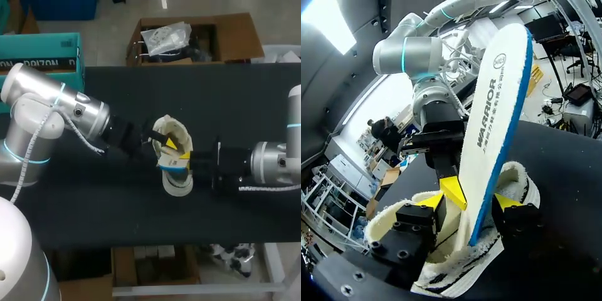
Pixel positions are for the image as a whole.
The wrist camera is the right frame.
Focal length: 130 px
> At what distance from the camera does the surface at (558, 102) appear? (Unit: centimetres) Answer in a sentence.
The surface at (558, 102) is at a depth of 115.5cm.
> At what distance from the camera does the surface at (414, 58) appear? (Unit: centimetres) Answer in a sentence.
The surface at (414, 58) is at a depth of 20.3cm.
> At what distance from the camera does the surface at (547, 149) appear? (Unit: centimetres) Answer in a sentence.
The surface at (547, 149) is at a depth of 16.9cm.
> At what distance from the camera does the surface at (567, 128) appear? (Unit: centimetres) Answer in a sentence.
The surface at (567, 128) is at a depth of 69.1cm.
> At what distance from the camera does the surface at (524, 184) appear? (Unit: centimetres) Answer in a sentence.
The surface at (524, 184) is at a depth of 11.9cm.
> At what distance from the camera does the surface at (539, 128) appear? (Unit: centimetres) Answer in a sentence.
The surface at (539, 128) is at a depth of 20.9cm.
